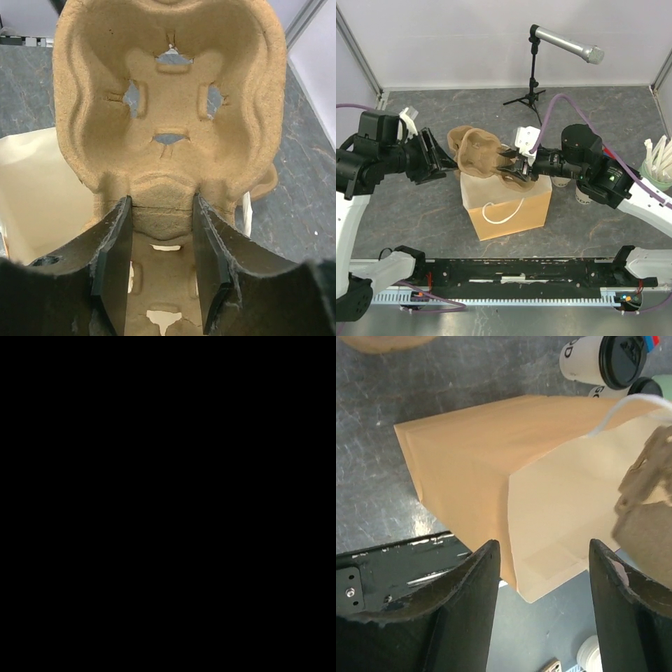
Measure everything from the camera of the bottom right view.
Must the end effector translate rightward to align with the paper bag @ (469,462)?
No
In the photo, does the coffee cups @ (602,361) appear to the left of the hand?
No
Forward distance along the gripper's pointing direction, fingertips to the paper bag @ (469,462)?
The paper bag @ (469,462) lies ahead of the gripper tips, along the gripper axis, by 9.3 centimetres.
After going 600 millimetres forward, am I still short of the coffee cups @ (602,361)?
No
